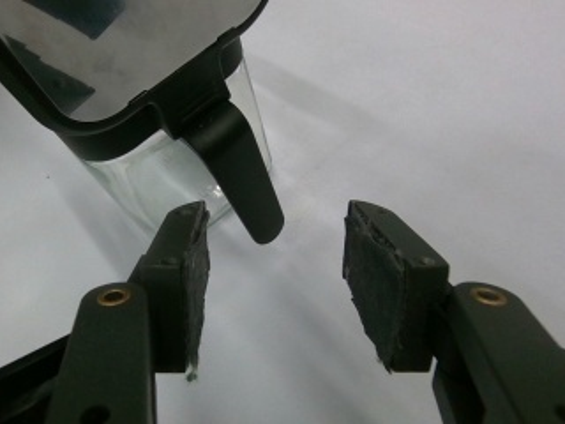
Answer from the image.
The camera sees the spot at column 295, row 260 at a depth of 0.166m.
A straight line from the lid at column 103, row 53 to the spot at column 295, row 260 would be 0.114m long.
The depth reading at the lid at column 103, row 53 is 0.076m.
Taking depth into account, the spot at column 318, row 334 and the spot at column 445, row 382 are 0.082m apart.
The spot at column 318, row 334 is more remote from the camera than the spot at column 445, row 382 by 0.079m.
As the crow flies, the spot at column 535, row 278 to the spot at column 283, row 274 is 0.093m.
